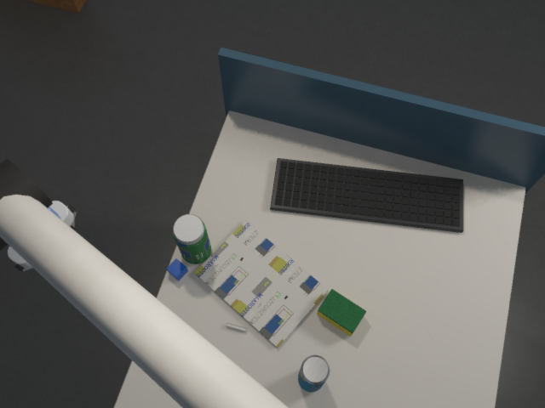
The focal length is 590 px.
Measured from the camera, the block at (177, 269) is 1.2 m away.
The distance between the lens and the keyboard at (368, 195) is 1.3 m.
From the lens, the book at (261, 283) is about 1.3 m away.
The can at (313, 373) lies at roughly 1.1 m from the camera.
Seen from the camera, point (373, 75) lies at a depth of 2.6 m.
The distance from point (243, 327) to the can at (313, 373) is 0.2 m.
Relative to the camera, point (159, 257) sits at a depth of 2.2 m.
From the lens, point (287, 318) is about 1.2 m away.
